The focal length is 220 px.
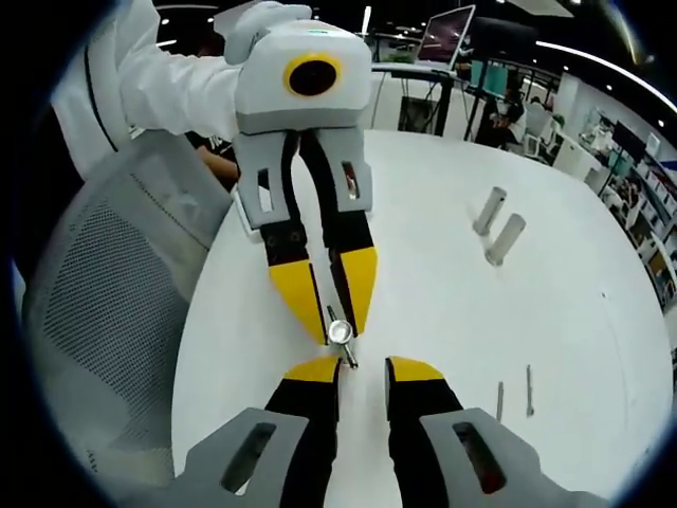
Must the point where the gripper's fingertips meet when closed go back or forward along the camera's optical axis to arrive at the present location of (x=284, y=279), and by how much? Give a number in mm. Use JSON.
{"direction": "back", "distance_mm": 22}

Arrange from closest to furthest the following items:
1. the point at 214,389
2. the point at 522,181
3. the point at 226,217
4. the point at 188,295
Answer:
1. the point at 214,389
2. the point at 188,295
3. the point at 226,217
4. the point at 522,181

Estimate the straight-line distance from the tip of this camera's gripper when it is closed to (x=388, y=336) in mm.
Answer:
55

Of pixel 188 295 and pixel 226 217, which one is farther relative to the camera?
pixel 226 217

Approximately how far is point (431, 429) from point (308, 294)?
0.262 feet

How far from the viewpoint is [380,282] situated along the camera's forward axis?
207 mm

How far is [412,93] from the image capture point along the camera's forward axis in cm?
143.1

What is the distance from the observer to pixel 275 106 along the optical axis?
90 millimetres

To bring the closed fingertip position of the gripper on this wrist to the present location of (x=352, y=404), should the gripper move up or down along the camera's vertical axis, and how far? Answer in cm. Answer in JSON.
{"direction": "down", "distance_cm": 4.5}

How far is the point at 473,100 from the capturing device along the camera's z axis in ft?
4.366

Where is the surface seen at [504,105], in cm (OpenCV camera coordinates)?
(139.4, -141.2, 133.0)

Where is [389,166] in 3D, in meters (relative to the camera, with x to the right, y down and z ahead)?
(0.062, -0.153, 0.347)

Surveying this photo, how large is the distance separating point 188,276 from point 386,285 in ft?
0.748

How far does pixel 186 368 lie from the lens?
14.1cm

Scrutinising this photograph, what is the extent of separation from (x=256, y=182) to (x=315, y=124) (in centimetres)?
5.0

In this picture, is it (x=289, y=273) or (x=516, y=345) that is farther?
(x=516, y=345)

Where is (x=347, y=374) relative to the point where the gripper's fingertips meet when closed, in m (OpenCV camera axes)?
(-0.008, 0.026, 0.028)

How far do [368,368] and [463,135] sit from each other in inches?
82.22

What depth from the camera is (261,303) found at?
0.189 meters

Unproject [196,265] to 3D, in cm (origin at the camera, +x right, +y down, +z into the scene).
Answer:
(-19.4, 0.8, 22.9)

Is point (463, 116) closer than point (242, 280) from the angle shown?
No

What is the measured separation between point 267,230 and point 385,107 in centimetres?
195.3

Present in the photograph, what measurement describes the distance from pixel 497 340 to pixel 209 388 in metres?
0.258

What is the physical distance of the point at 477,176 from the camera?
355 mm

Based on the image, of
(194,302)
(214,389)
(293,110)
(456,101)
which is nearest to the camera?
(293,110)

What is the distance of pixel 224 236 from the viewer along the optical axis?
0.789ft

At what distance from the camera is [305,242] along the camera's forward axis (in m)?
0.110
